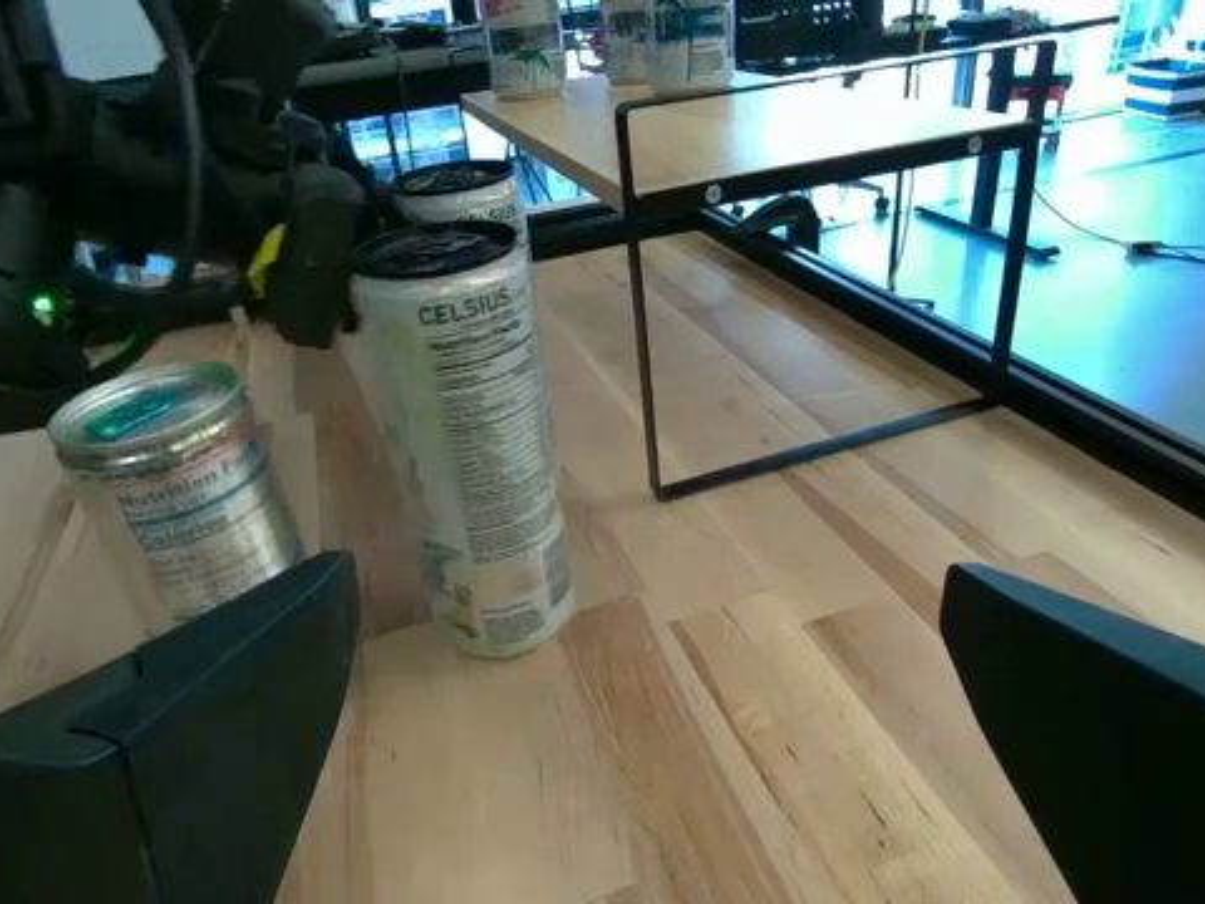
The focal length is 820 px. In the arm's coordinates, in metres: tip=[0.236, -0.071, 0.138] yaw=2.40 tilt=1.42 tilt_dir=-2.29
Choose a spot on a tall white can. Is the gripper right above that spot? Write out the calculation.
Tall white can: at (465, 430)
Going straight down, the gripper lands: below the image
Error right in the image: about -0.057 m
Error up in the image: about 0.145 m
Image right, in the arm's axes = (cos(yaw), sin(yaw)) = (cos(2.40), sin(2.40)) = (-0.737, 0.675)
Image up, in the arm's axes = (-sin(yaw), cos(yaw)) = (-0.675, -0.737)
Move = error right * image right + error up * image up = -0.057 * (-0.737, 0.675) + 0.145 * (-0.675, -0.737) = (-0.056, -0.145) m
New position = tip + move = (0.236, -0.071) + (-0.056, -0.145) = (0.180, -0.216) m
Length of the move = sqrt((-0.056)^2 + (-0.145)^2) = 0.155 m
Lined up (within 0.02 m)? 0.155 >= 0.02, so no
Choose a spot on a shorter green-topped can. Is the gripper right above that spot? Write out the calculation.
Shorter green-topped can: at (164, 490)
Going straight down, the gripper lands: below the image
Error right in the image: about -0.132 m
Error up in the image: about 0.101 m
Image right, in the arm's axes = (cos(yaw), sin(yaw)) = (cos(2.40), sin(2.40)) = (-0.737, 0.675)
Image up, in the arm's axes = (-sin(yaw), cos(yaw)) = (-0.675, -0.737)
Move = error right * image right + error up * image up = -0.132 * (-0.737, 0.675) + 0.101 * (-0.675, -0.737) = (0.029, -0.164) m
New position = tip + move = (0.236, -0.071) + (0.029, -0.164) = (0.265, -0.235) m
Length of the move = sqrt(0.029^2 + (-0.164)^2) = 0.167 m
Lined up (within 0.02 m)? 0.167 >= 0.02, so no
